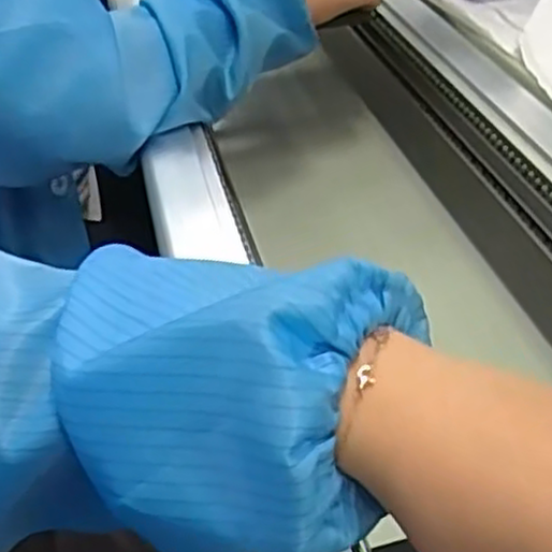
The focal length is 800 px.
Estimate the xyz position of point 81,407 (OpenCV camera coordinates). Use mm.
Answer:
(-59, 40, 246)

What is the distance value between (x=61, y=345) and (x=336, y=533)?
10.5 cm

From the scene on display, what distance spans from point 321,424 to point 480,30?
576 mm

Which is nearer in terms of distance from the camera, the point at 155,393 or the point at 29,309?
the point at 155,393

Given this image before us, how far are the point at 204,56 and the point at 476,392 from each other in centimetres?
44.1

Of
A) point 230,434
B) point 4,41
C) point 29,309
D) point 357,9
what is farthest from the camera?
point 357,9

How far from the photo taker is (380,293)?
0.260 meters

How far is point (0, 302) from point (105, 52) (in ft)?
1.020

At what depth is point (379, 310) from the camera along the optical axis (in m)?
0.260

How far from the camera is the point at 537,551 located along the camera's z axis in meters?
0.212

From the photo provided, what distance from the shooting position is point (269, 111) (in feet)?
2.867

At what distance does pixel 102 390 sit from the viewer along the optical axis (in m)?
0.242

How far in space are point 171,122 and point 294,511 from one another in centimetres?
41.8

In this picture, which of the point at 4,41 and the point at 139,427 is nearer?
the point at 139,427

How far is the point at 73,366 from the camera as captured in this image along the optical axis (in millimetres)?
248

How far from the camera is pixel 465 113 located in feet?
2.075

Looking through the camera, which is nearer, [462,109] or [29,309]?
[29,309]

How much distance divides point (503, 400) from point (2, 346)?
0.528ft

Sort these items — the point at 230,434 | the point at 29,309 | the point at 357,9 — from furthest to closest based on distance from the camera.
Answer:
the point at 357,9 → the point at 29,309 → the point at 230,434

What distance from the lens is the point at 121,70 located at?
0.555 metres

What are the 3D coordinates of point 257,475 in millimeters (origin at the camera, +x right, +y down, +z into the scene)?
(-5, 55, 222)

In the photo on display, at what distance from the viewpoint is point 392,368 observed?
240mm

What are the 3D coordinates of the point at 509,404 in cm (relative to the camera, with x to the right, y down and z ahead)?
(6.9, 3.8, 23.5)
